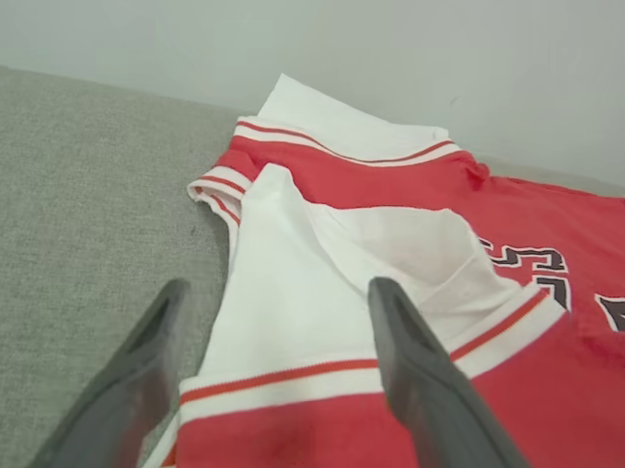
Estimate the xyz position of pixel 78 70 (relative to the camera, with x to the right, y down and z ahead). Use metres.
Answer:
(-0.229, -0.161, 0.429)

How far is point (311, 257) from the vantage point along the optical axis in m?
0.182

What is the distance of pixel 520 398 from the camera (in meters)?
0.159

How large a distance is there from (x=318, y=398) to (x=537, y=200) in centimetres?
24.9

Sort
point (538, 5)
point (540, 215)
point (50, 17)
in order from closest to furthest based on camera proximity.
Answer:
point (540, 215), point (50, 17), point (538, 5)

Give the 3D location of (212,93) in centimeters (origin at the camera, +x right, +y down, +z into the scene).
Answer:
(-10.6, -14.8, 47.4)

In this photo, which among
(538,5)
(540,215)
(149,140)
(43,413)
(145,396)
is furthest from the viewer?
(538,5)

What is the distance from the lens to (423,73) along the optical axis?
51.5 centimetres

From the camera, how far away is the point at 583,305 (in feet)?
0.744

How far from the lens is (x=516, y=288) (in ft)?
0.608

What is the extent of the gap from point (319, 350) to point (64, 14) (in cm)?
42.1

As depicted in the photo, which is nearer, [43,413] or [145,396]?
[145,396]

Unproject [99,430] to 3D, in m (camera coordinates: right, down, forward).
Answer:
(-0.033, 0.030, 0.063)

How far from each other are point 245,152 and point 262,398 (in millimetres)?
144

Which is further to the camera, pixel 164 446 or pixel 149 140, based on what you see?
pixel 149 140

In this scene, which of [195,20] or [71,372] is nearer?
[71,372]

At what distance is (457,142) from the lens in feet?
1.884

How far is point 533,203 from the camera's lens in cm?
31.0

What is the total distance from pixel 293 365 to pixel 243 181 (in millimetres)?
98

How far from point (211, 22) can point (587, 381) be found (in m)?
0.423

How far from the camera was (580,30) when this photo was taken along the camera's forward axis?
526 mm

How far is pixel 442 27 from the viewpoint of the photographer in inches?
19.36

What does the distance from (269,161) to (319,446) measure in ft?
0.506
